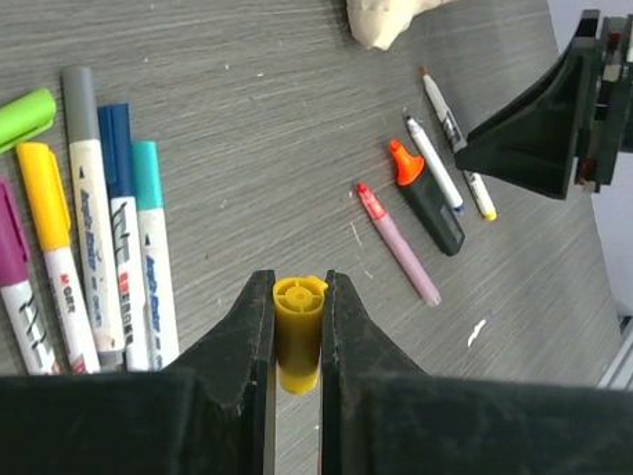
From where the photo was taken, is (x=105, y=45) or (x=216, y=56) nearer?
(x=105, y=45)

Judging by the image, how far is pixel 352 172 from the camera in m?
0.338

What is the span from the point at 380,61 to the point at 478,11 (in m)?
0.155

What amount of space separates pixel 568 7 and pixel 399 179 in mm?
390

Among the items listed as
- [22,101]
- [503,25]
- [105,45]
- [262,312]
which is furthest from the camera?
[503,25]

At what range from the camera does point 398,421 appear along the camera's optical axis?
0.137ft

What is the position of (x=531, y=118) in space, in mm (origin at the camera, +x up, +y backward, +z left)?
(75, -344, -136)

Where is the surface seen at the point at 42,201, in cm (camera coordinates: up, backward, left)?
(1.4, -20.3, 10.5)

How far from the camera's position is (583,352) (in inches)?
21.95

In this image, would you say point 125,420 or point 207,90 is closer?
point 125,420

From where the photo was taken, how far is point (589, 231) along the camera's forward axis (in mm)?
595

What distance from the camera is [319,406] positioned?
305 mm

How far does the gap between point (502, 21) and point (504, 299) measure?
9.86 inches

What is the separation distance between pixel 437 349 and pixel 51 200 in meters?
0.276

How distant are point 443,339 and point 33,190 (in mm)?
289

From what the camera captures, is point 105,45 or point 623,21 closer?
point 105,45

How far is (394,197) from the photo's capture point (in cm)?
36.4

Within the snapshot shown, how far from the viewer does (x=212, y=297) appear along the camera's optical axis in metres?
0.263

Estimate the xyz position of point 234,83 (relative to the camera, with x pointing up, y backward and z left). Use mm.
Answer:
(80, -281, 43)

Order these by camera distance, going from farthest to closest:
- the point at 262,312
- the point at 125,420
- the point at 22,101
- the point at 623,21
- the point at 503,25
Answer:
the point at 503,25 > the point at 623,21 > the point at 22,101 > the point at 262,312 > the point at 125,420

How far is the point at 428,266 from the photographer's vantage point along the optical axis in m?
0.385

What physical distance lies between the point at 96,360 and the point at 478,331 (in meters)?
0.300

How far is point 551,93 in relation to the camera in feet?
1.069
